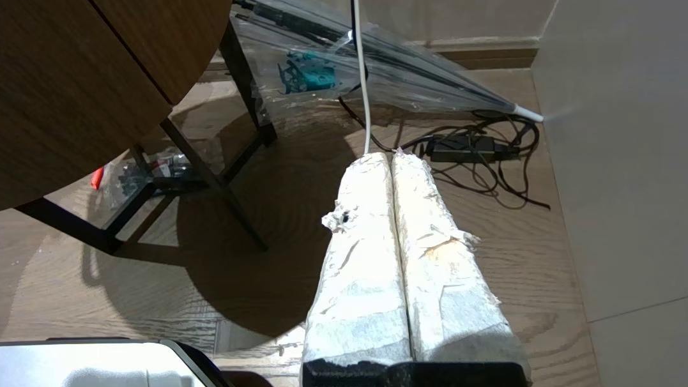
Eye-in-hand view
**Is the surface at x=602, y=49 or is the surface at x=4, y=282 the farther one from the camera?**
The surface at x=4, y=282 is the farther one.

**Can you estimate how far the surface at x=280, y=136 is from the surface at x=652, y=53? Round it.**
About 60 centimetres.

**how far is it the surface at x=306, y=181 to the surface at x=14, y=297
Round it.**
55 centimetres

